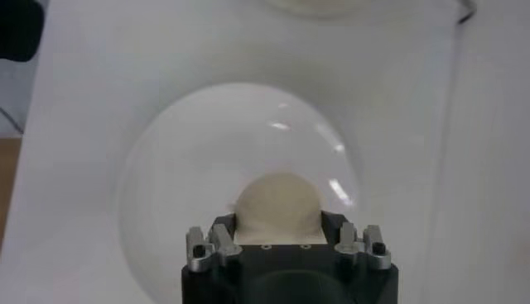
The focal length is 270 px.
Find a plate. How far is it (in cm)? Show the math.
Location: (166, 174)
Edge pixels: (121, 229), (330, 128)
Span in pixels = √((330 - 121)² + (229 - 128)²) = 232 px
Real span ≈ 29.2 cm
Distance = focal length · real span / span in pixels = 270 · 29.2 / 232 = 34.0 cm
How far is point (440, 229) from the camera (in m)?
0.45
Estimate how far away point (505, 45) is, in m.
0.40
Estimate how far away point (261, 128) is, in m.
0.37
